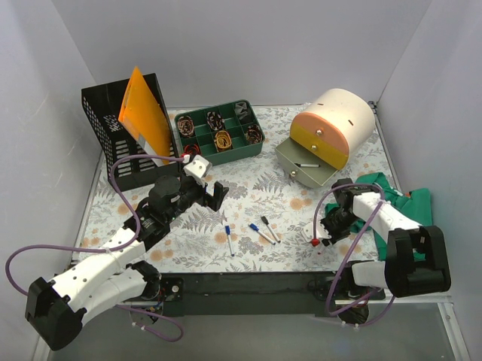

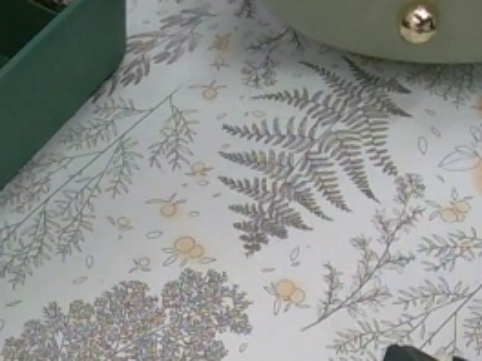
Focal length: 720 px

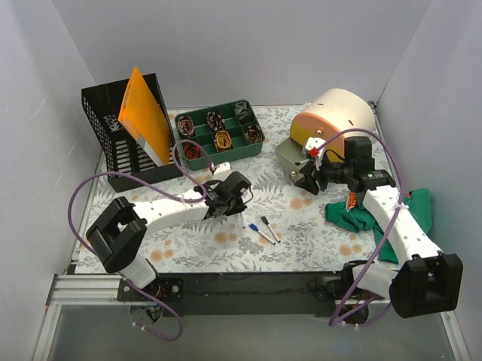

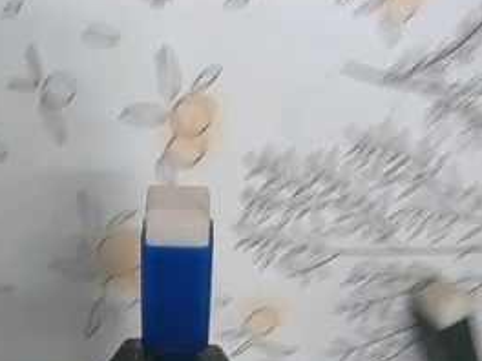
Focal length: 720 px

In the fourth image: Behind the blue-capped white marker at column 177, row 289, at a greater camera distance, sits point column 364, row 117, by 6.0 centimetres.
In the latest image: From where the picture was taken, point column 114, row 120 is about 16.6 centimetres away.
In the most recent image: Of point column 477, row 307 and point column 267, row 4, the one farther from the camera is point column 477, row 307.
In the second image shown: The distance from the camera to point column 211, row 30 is 48.5 centimetres.
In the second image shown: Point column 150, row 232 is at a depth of 39.6 centimetres.
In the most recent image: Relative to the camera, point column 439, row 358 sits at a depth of 20.1 centimetres.
